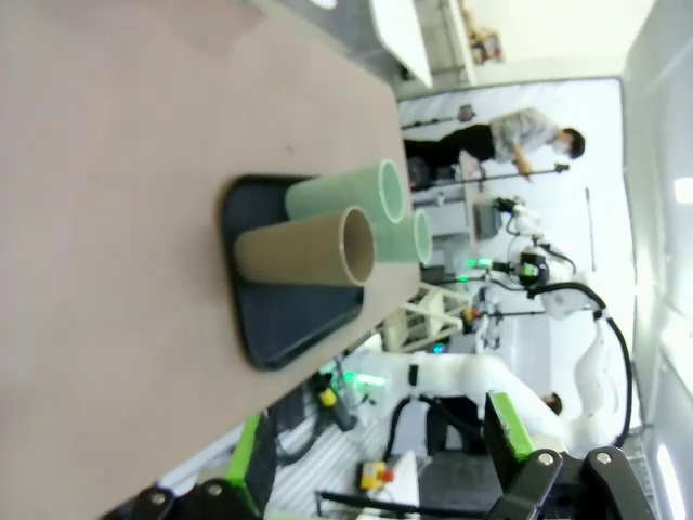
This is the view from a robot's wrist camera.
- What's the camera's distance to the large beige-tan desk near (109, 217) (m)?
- 0.33 meters
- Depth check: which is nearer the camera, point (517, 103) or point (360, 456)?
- point (360, 456)
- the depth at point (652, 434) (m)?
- 3.14 meters
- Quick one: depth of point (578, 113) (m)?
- 2.88 meters
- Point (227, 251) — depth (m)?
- 0.47 meters
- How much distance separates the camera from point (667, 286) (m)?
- 2.93 meters
